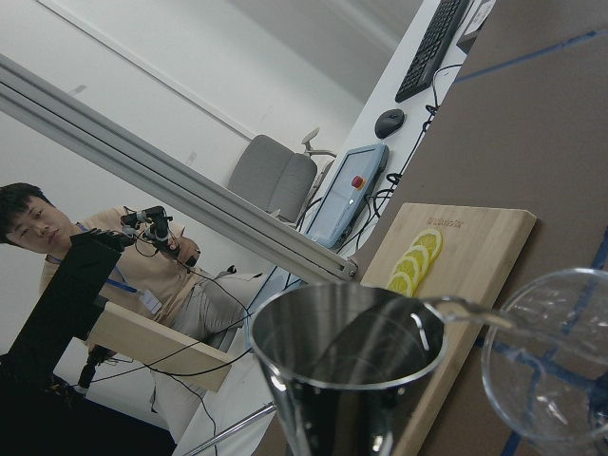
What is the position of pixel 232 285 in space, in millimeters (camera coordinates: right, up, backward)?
(-258, -196, -1577)

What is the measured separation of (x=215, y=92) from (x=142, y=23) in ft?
1.687

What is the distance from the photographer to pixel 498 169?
1.792 ft

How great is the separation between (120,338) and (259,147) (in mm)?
1543

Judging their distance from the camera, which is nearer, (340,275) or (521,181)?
(521,181)

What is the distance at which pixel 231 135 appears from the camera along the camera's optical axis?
101.51 inches

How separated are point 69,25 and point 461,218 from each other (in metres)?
2.464

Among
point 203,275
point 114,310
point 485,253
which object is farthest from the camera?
point 203,275

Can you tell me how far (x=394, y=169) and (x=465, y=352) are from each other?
65.9 cm

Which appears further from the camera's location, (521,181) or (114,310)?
(114,310)

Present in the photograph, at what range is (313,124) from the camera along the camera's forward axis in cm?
276.4

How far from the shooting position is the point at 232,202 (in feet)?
2.108

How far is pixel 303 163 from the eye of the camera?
2.539 m

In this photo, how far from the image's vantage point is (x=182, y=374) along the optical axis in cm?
124.9

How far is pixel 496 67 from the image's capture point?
2.205 ft

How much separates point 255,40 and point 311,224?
1.796m

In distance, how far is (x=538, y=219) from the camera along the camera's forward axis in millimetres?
452

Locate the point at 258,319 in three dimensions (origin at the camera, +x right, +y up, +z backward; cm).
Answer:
(-2.2, -4.3, -21.5)

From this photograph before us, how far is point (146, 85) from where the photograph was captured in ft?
7.901

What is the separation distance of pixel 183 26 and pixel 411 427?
2.560 metres

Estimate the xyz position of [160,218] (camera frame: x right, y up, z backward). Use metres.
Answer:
(-0.412, 0.036, -1.261)

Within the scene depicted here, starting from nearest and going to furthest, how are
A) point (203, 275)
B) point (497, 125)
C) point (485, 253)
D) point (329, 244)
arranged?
point (485, 253) → point (497, 125) → point (329, 244) → point (203, 275)

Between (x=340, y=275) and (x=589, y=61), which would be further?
(x=340, y=275)
